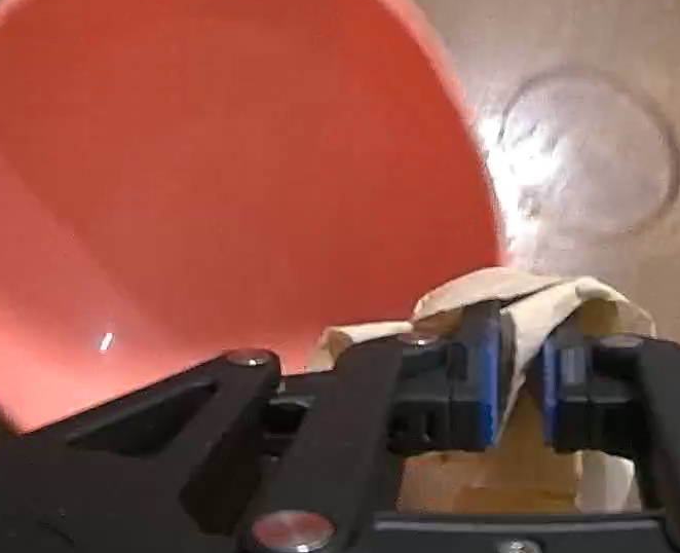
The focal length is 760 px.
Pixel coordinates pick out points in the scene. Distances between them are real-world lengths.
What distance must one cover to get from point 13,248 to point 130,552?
0.128 metres

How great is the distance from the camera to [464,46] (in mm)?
325

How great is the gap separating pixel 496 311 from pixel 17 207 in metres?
0.113

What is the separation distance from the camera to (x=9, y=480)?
69mm

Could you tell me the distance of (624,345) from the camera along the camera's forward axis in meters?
0.097

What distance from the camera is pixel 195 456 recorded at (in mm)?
76

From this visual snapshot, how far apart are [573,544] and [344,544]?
1.8cm

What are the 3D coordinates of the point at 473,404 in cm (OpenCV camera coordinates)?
(1.6, 1.6, 9.6)

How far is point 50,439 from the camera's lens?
0.076m

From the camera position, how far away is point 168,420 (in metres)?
0.089

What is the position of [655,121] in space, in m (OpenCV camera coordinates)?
(0.139, -0.067, 0.314)

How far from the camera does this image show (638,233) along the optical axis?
0.296 metres

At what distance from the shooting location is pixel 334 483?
69 mm

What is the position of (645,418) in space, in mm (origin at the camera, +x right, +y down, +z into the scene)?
(33, 17, 80)

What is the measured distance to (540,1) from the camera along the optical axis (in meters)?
0.336

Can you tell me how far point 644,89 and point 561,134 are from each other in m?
0.051
